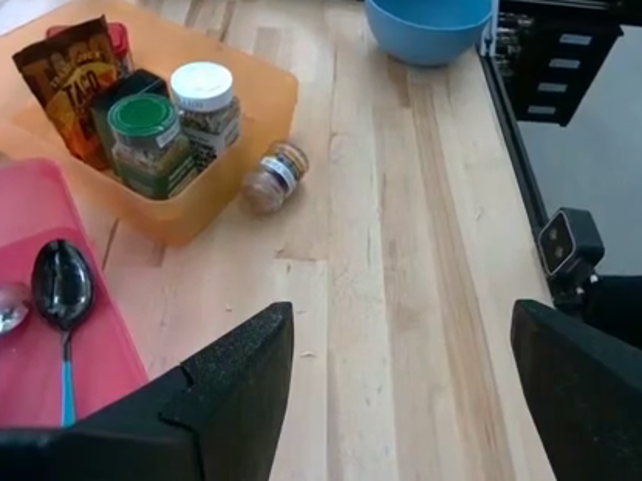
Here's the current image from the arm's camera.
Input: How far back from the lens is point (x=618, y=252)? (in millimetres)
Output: 1501 millimetres
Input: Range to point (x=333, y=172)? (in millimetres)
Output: 479 millimetres
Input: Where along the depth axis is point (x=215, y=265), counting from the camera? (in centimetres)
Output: 41.2 centimetres
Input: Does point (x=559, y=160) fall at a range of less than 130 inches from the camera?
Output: yes
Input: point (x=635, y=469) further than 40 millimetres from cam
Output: yes
